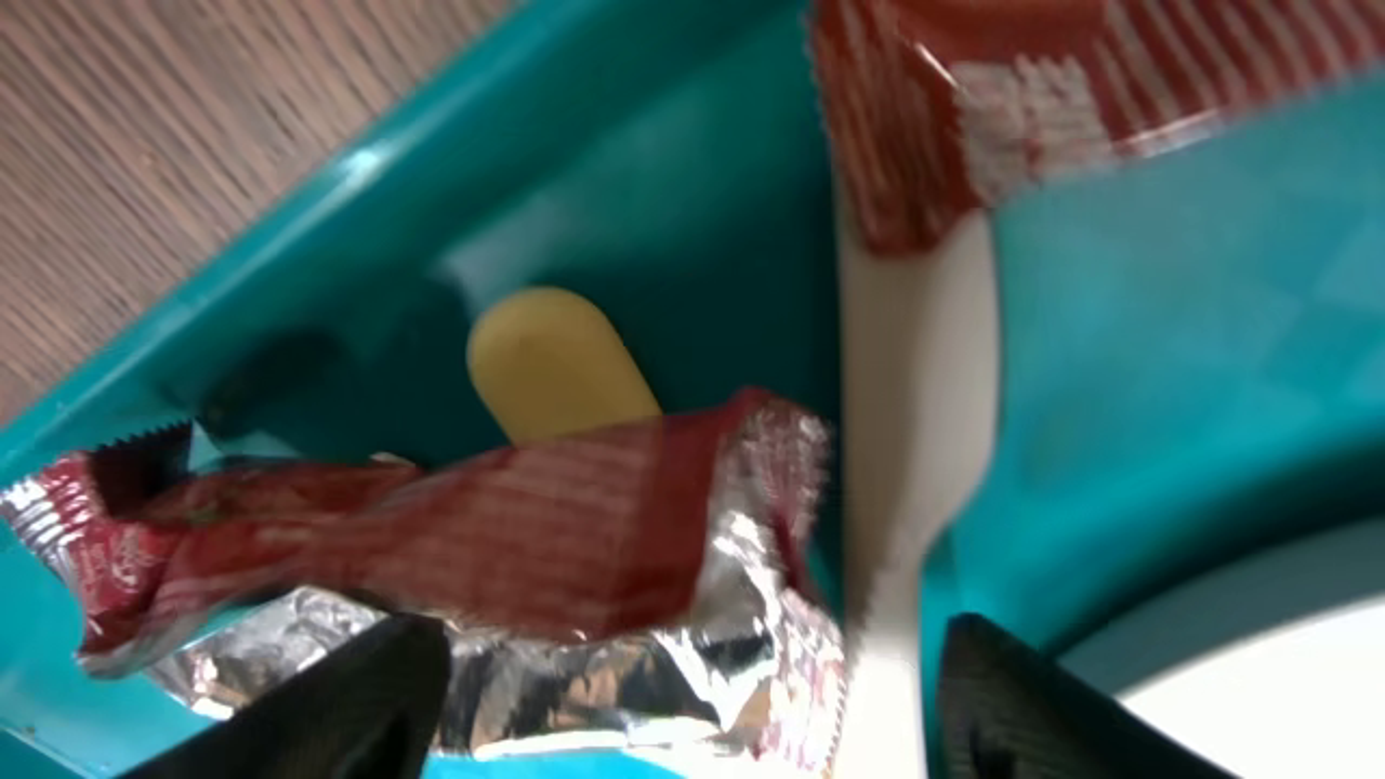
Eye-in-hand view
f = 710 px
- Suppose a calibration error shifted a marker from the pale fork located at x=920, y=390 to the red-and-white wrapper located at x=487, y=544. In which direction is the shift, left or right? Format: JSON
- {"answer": "left"}
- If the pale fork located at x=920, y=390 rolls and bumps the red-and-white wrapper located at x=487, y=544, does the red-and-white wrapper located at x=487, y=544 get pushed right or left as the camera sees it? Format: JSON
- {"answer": "left"}
